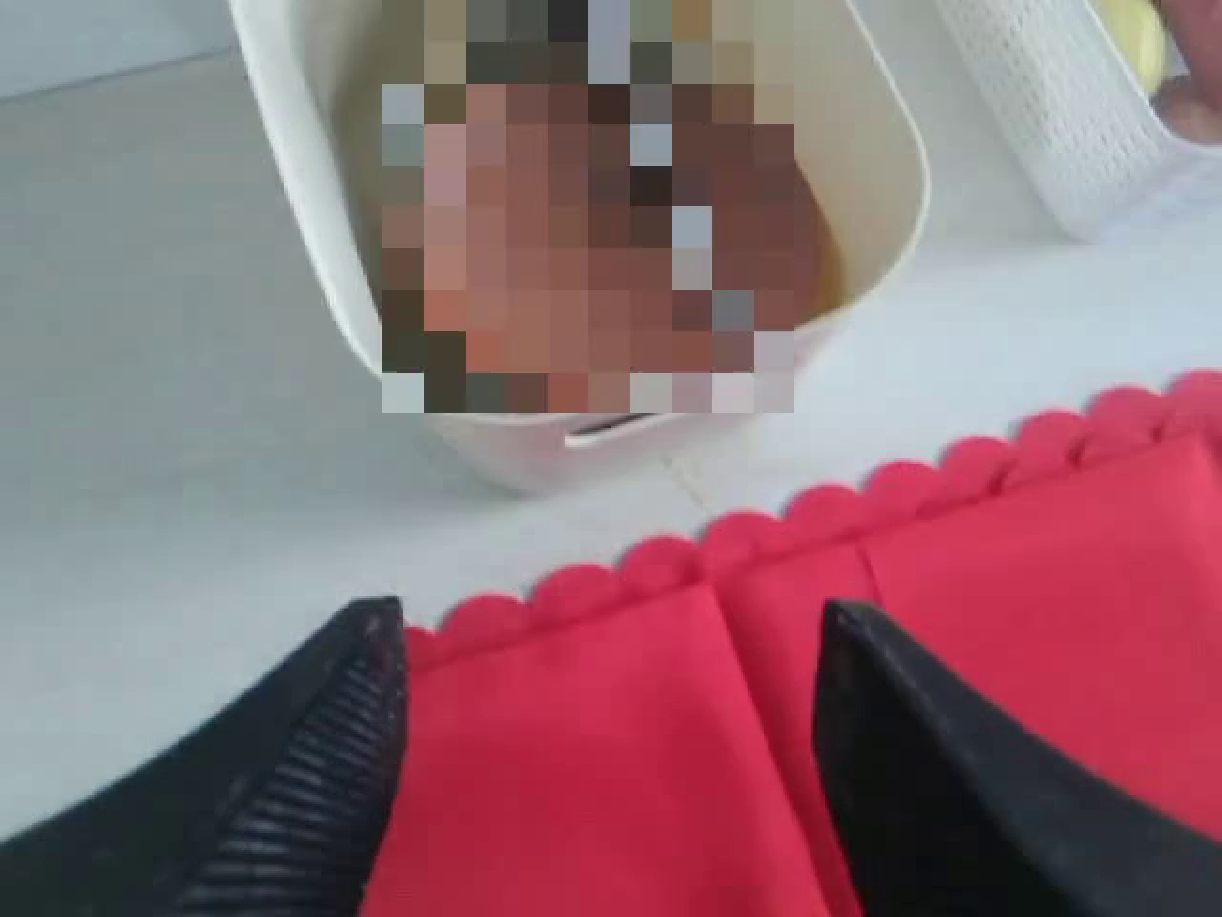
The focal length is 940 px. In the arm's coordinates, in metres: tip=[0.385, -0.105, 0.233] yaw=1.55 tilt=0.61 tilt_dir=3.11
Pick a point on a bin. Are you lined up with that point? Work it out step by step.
Bin: at (518, 446)
Going straight down, the gripper lands at: (604, 659)
Offset right in the image: about -0.025 m
Offset up in the image: about 0.059 m
Image right, in the arm's axes = (cos(yaw), sin(yaw)) = (cos(1.55), sin(1.55)) = (0.021, 1.000)
Image up, in the arm's axes = (-sin(yaw), cos(yaw)) = (-1.000, 0.021)
Move = offset right * image right + offset up * image up = -0.025 * (0.021, 1.000) + 0.059 * (-1.000, 0.021) = (-0.060, -0.024) m
Target = tip + move = (0.385, -0.105) + (-0.060, -0.024) = (0.325, -0.129) m
Distance to move = sqrt((-0.060)^2 + (-0.024)^2) = 0.065 m
Lined up (within 0.02 m)? 0.065 >= 0.02, so no
